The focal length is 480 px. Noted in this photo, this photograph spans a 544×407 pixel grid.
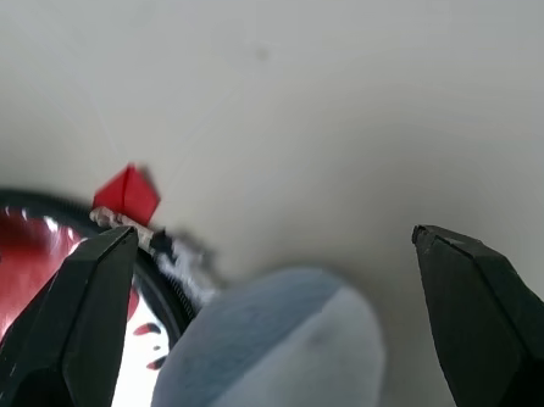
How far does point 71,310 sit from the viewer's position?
81 millimetres

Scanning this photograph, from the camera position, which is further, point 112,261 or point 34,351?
point 112,261

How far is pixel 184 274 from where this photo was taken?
0.205m

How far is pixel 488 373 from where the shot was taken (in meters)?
0.089

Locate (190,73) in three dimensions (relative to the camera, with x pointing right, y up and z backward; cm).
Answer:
(-3.9, 6.3, -23.2)

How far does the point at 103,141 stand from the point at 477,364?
186 mm

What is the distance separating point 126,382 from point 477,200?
16.8cm

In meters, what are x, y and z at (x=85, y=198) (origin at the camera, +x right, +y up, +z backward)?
(-0.085, 0.002, -0.215)

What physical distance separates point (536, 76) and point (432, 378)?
14.6 cm

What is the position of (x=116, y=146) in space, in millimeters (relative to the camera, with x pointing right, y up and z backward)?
(-73, 27, -222)

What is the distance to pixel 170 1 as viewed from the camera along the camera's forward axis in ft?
0.790

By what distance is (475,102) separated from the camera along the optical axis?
0.747 ft

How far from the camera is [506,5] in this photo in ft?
0.790

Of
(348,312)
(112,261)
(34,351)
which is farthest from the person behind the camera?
(348,312)

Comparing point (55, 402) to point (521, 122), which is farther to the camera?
point (521, 122)

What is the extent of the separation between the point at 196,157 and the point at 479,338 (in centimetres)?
15.5

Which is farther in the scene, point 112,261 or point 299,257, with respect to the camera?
point 299,257

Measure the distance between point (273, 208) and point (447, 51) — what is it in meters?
0.112

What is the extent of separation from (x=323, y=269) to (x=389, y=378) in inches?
2.03

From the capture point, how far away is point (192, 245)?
0.690ft

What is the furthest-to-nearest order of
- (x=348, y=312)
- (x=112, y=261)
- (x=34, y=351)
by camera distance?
(x=348, y=312) → (x=112, y=261) → (x=34, y=351)

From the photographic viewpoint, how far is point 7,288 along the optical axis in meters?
0.198

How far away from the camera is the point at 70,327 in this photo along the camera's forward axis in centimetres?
7.7
